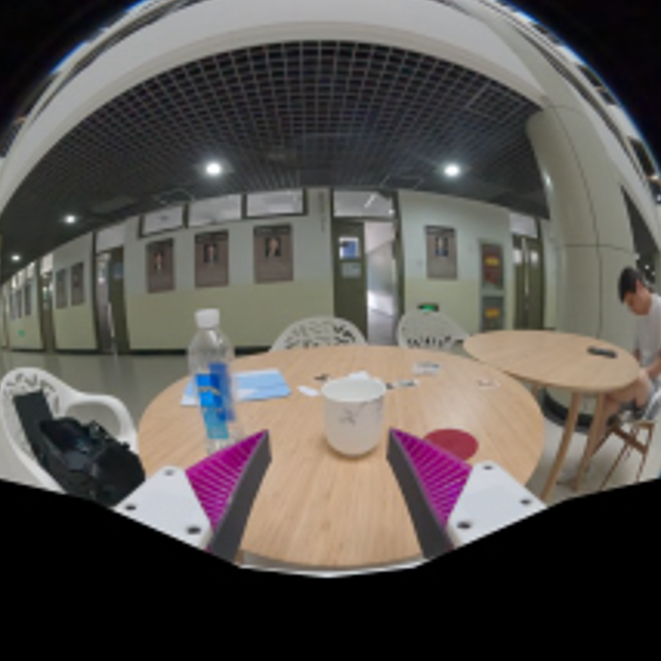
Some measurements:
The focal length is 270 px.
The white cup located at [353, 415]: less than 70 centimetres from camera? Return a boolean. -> True
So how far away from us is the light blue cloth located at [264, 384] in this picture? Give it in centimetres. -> 68.9 centimetres
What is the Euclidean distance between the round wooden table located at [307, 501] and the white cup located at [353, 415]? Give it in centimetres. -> 13.1 centimetres
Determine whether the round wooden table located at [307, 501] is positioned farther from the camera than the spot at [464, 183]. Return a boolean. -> False
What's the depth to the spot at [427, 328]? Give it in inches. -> 82.6 inches
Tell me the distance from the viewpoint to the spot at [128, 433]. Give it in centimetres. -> 78.7 centimetres
